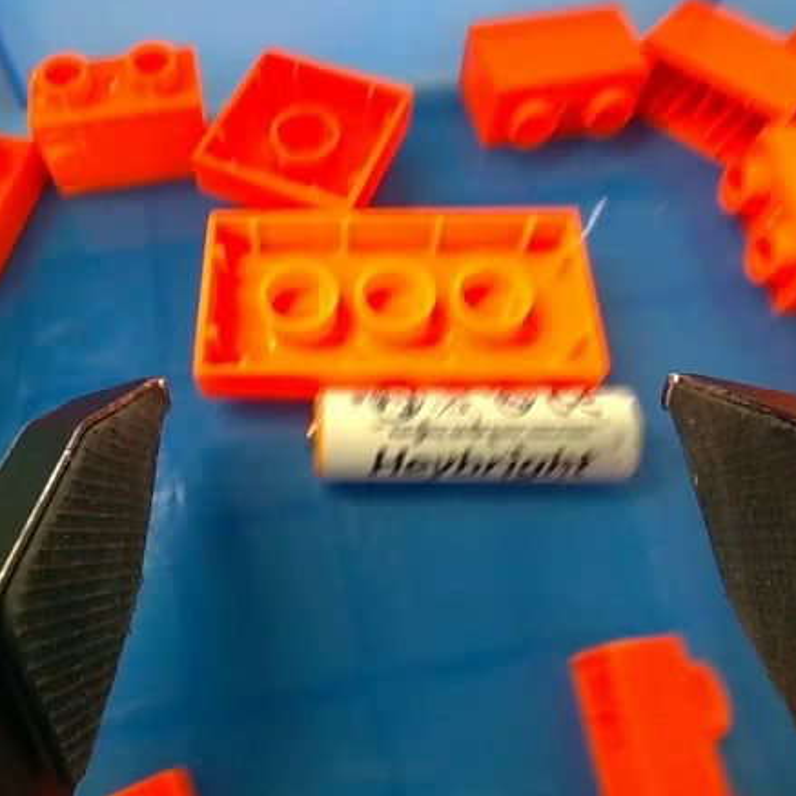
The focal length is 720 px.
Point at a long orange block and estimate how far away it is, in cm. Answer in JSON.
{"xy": [381, 295], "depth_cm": 12.5}
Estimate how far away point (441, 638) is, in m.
0.11
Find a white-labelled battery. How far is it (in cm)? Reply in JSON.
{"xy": [385, 434], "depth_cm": 11.2}
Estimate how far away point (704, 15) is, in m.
0.15
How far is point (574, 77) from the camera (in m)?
0.14
